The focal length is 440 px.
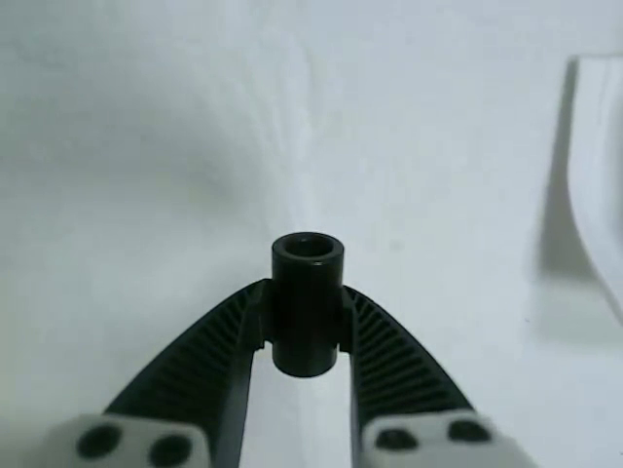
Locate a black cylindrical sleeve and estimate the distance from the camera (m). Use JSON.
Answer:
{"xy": [308, 261], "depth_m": 0.121}

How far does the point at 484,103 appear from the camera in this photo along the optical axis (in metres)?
0.170

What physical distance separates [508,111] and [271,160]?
9.4 cm

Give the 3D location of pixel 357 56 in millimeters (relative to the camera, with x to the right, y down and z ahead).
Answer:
(14, -66, 164)

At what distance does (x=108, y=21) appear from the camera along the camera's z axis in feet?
0.520

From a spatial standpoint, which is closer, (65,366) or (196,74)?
(196,74)

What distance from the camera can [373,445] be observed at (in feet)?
0.242

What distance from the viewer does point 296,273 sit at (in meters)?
0.122

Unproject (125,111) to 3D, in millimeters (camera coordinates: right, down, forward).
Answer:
(-74, -46, 167)

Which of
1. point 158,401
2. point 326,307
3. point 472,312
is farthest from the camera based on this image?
point 472,312

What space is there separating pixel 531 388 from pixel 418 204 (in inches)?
4.14

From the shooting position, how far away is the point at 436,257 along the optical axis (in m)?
0.186

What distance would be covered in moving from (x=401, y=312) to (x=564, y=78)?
11.2 centimetres

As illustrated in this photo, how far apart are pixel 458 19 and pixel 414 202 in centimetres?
6.9

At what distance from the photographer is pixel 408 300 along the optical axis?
0.191 meters

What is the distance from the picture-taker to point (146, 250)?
0.182 m

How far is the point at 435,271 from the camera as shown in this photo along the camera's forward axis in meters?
0.188
